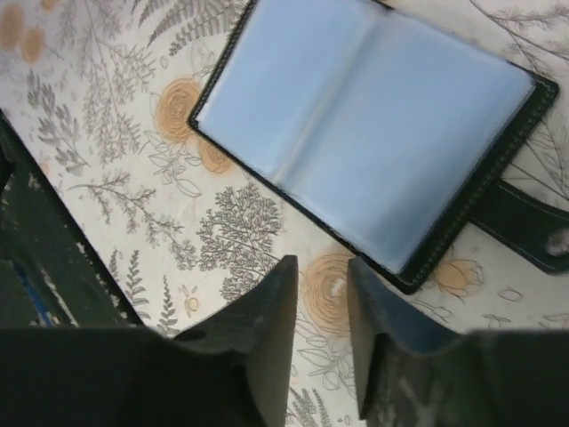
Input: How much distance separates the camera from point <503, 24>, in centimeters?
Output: 15.2 cm.
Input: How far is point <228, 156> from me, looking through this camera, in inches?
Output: Its depth is about 8.4 in.
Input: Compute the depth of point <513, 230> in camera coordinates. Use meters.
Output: Point <513, 230> sits about 0.140 m away.
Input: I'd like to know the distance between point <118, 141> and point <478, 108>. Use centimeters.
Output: I'd say 22.3 cm.
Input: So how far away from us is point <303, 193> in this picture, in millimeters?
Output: Maybe 184 mm.
